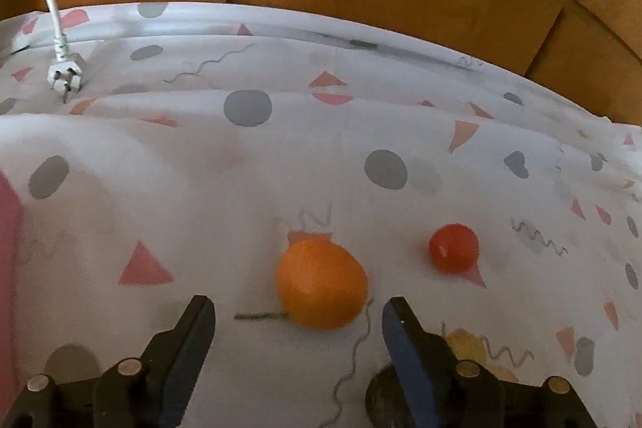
Question: In camera depth, does carrying the patterned cloth at pixel column 220, row 132 to the orange at pixel column 322, row 286 take it farther from the lens or closer to the lens?
Answer: closer

Question: what sideways direction should the patterned cloth at pixel column 220, row 132 move in to be centred in the image horizontally?
Answer: right

Question: Horizontal position check: is the tomato at pixel column 455, row 247 right or left of the orange at pixel column 322, row 286 in the image?
Answer: right

Question: Is the orange at pixel column 322, row 286 slimmer than 8.8 centimeters? (yes/no)
Answer: yes

Question: In this photo, would you say the patterned cloth at pixel column 220, row 132 is down or up from the orange at pixel column 322, row 286?
Answer: up

Question: In the image, going from the patterned cloth at pixel column 220, row 132 to the tomato at pixel column 455, row 247, is the direction up or down?
Answer: down

